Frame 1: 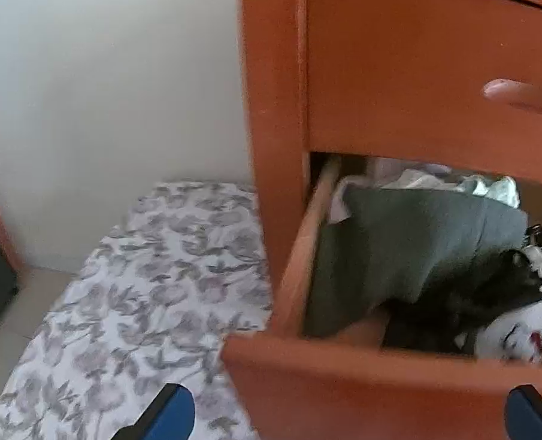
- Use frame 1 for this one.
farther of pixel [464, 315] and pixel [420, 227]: Pixel [420, 227].
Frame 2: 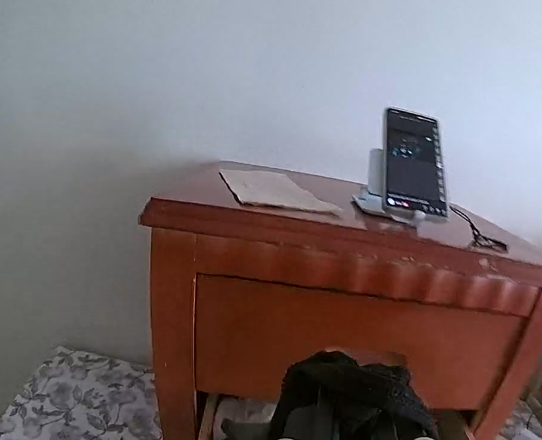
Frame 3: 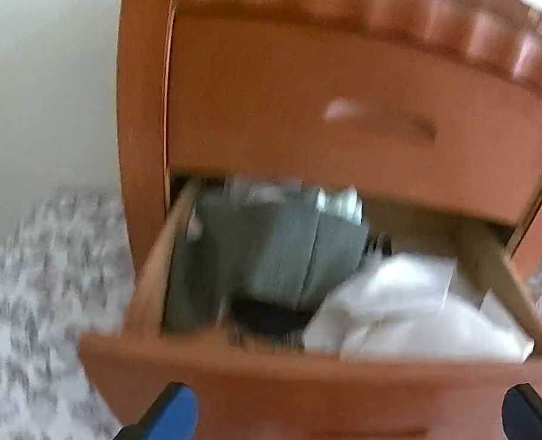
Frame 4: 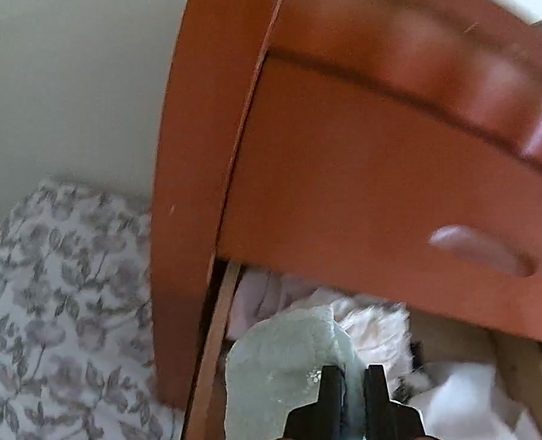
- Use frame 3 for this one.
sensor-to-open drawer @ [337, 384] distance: 181 mm.
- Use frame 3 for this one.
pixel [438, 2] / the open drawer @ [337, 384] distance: 282 mm.
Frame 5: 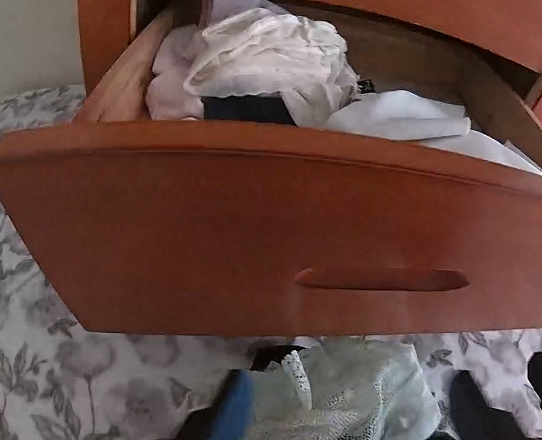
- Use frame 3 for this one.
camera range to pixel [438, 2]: 230 mm.
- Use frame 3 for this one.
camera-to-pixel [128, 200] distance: 350 mm.
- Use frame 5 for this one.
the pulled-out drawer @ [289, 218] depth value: 145 mm.
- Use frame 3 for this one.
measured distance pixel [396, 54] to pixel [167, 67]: 185 mm.
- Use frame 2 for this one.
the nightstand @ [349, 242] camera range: 312 mm.
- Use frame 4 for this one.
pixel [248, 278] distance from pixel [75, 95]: 543 mm.
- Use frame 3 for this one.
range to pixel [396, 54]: 265 mm.
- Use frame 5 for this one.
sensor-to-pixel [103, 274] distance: 170 mm.
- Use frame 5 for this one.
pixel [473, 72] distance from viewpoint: 376 mm.
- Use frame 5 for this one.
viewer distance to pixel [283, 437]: 185 mm.
